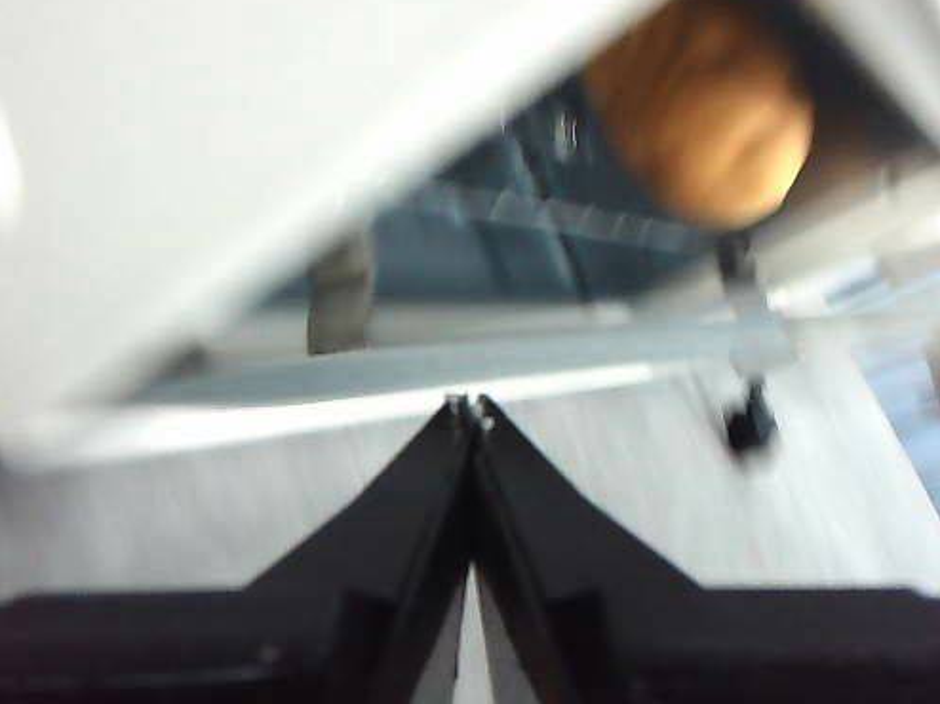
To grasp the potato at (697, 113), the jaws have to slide right.
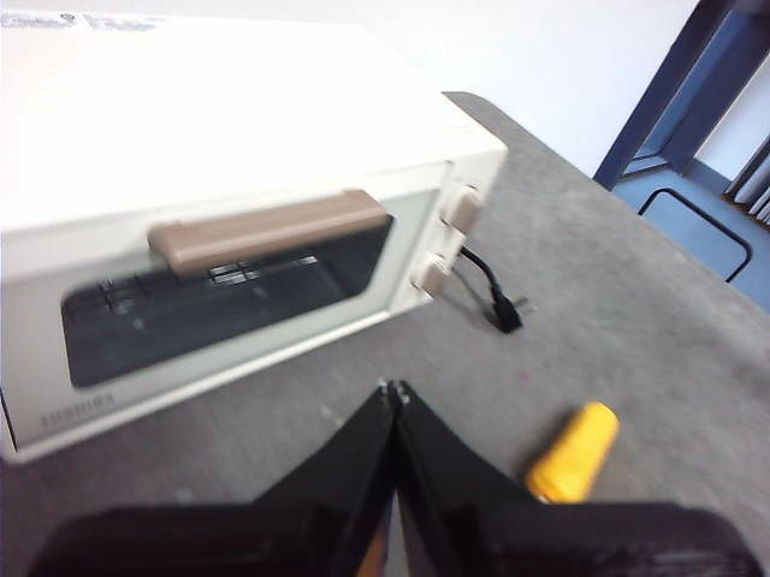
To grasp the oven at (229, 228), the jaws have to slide left.
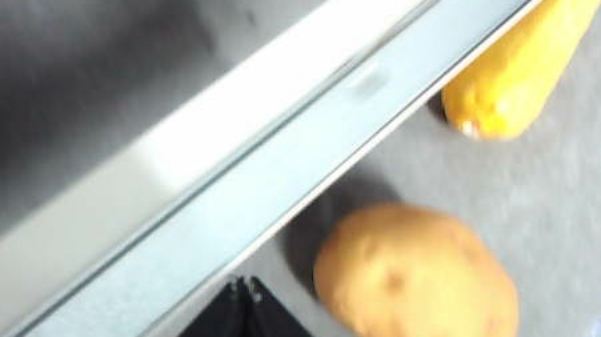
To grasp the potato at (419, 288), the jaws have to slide right.
